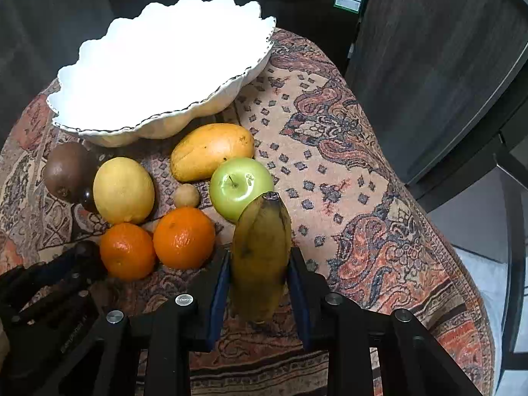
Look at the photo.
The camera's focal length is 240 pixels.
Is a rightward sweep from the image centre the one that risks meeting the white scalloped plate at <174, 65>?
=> no
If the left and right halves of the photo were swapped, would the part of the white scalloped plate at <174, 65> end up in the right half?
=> yes
